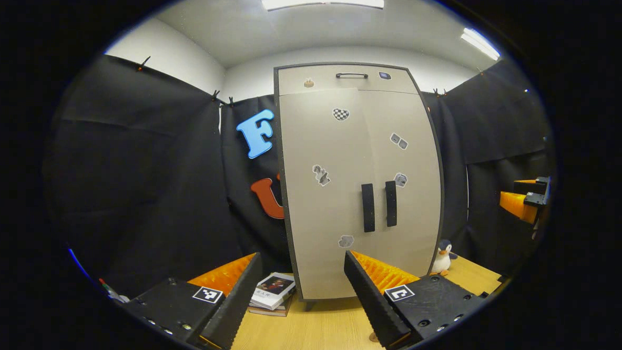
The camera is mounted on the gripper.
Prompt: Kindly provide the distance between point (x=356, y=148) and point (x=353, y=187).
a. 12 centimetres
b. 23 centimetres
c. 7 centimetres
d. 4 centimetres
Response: a

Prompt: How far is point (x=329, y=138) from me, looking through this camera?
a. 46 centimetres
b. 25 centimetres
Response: a

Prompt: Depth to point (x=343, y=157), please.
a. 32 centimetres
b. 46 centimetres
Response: b

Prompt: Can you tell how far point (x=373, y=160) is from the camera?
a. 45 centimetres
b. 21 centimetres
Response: a

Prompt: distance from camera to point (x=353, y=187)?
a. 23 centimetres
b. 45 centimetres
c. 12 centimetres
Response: b

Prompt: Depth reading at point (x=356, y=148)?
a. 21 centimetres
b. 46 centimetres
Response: b

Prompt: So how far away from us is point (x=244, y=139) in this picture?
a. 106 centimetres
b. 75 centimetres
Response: a

